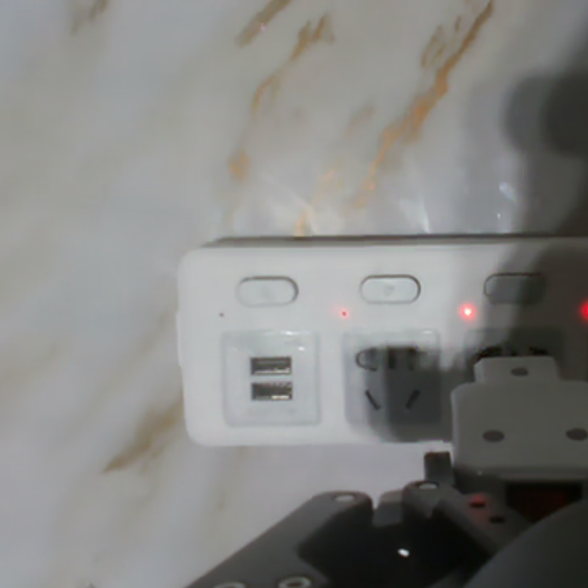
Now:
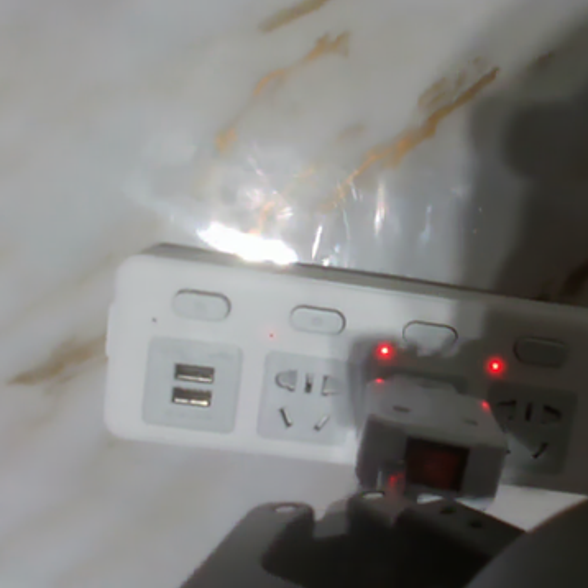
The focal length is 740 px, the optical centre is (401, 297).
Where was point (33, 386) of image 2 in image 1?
[127, 467]
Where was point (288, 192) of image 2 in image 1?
[317, 200]
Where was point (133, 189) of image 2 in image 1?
[165, 243]
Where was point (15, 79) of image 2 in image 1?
[23, 170]
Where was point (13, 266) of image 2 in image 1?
[75, 354]
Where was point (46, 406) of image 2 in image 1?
[145, 483]
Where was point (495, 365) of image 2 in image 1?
out of view
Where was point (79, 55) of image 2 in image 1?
[76, 126]
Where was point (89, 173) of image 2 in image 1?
[119, 240]
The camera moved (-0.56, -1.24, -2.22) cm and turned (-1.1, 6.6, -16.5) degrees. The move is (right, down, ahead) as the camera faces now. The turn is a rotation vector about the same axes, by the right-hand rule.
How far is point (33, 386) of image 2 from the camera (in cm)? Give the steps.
Same point in image 1: (127, 467)
Lens distortion: small
Corrected for the turn = (127, 467) rotated by (1.1, -6.6, 16.5) degrees = (-10, 360)
Parallax in x = -10 - 33 = -43 px
Pixels from centre = -10 - 401 = -411 px
Depth = (focal length · move right - pixels from centre · move ahead) / parallax = (740 · (-0.56) - (-411) · (-2.22)) / (-43) = (-414.4 - 912.42) / (-43) = -1326.82 / (-43) = 30.9 cm
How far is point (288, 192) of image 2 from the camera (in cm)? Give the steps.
Same point in image 1: (317, 200)
Lens distortion: small
Corrected for the turn = (317, 200) rotated by (1.1, -6.6, 16.5) degrees = (264, 151)
Parallax in y = 151 - 192 = -41 px
Pixels from centre = 151 - 297 = -146 px
Depth = (focal length · move down - pixels from centre · move ahead) / parallax = (740 · (-1.24) - (-146) · (-2.22)) / (-41) = (-917.6 - 324.12) / (-41) = -1241.72 / (-41) = 30.3 cm
